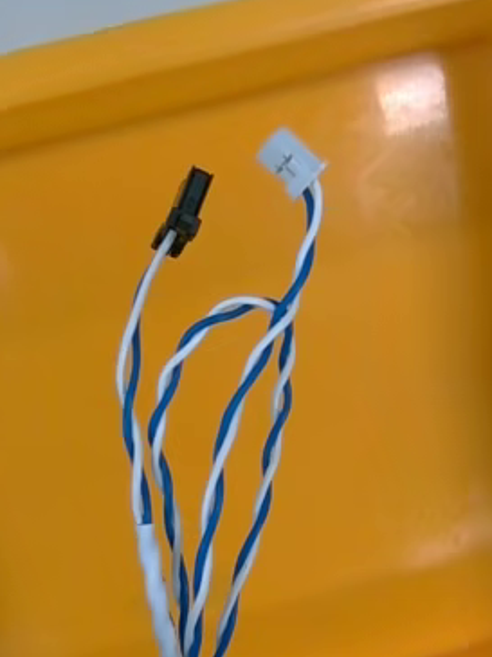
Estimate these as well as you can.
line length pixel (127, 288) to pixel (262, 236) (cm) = 6
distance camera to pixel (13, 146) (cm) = 27
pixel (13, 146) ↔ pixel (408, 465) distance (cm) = 21
